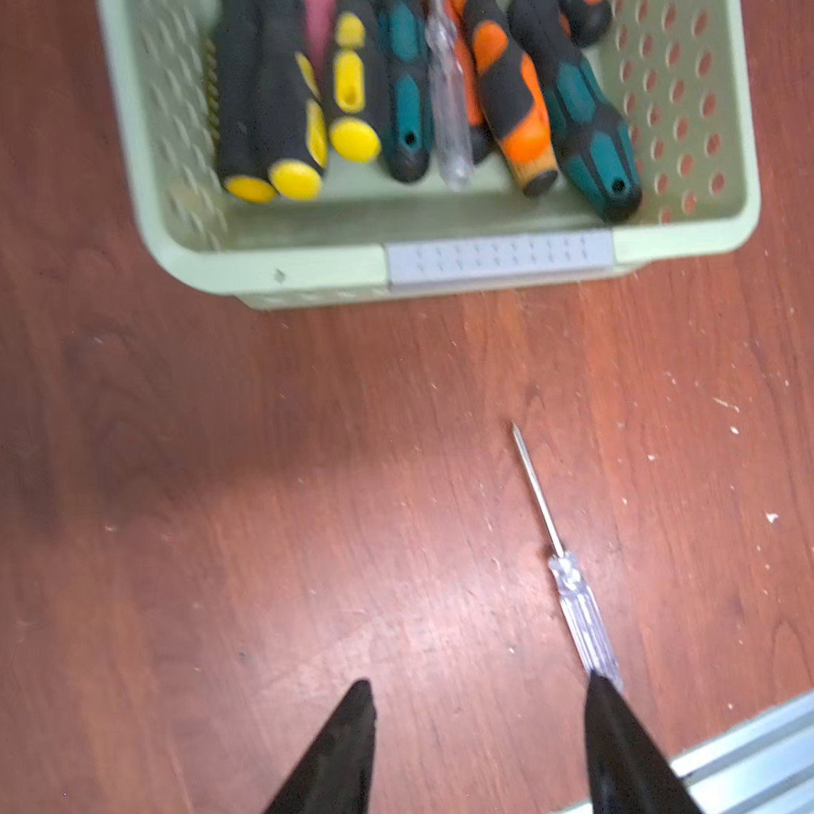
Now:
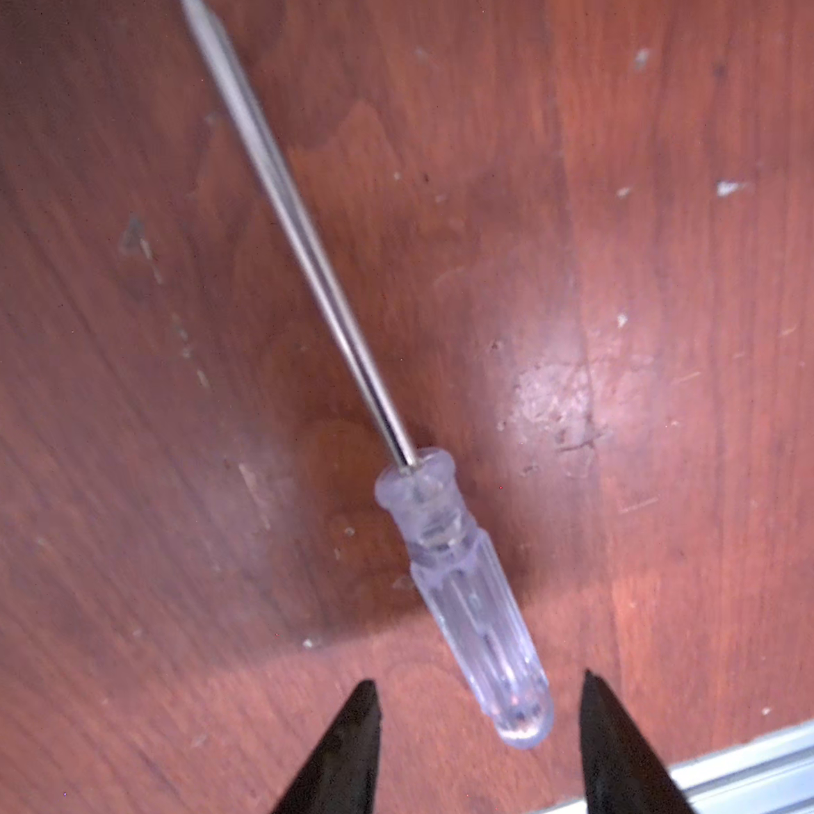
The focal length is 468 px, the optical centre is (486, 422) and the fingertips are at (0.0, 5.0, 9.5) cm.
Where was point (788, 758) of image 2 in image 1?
[754, 746]
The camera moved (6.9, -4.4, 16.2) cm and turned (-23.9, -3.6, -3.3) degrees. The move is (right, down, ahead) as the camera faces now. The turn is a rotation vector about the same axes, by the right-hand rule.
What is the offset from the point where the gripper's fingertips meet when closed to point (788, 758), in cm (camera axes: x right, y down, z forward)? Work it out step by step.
Match in image 1: (754, 746)
Lens distortion: small
Without the rotation = (754, 746) rotated by (23.9, 3.6, 3.3) degrees = (732, 530)
Parallax in y = 530 − 758 = -228 px
Pixels from centre = 530 − 422 = 108 px
Depth = (focal length × move down − pixels from centre × move ahead) ÷ parallax = (468 × (-4.4) − 108 × 16.2) ÷ (-228) = (-2059.2 − 1749.6) ÷ (-228) = -3808.8 ÷ (-228) = 16.7 cm
Right of the camera ≈ 10.8 cm
Down from the camera ≈ 11.2 cm
From the fingertips = (right, down, depth) − fingertips = (10.8, 11.2, 16.7) − (0.0, 5.0, 9.5) = (10.8, 6.2, 7.2) cm
Between the fingers? no
